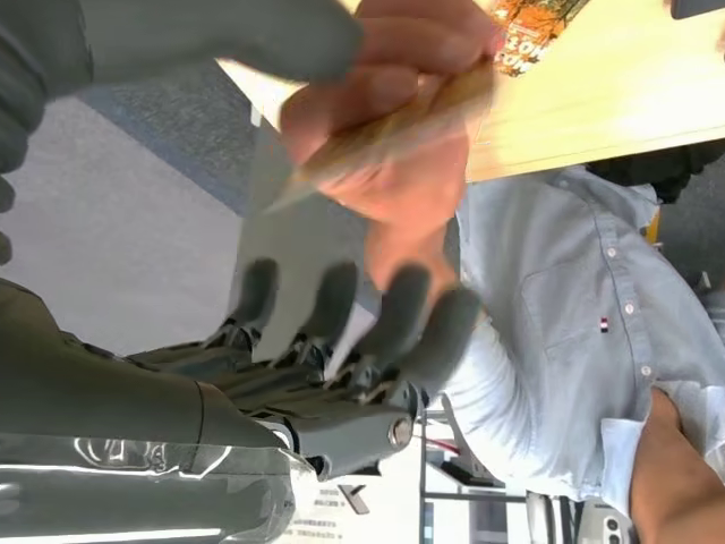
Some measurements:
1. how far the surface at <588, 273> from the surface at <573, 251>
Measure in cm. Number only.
4.0
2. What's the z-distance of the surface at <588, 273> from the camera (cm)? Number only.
69.1
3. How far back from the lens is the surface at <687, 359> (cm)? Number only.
63.8
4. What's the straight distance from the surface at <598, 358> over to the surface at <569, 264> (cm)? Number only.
14.1
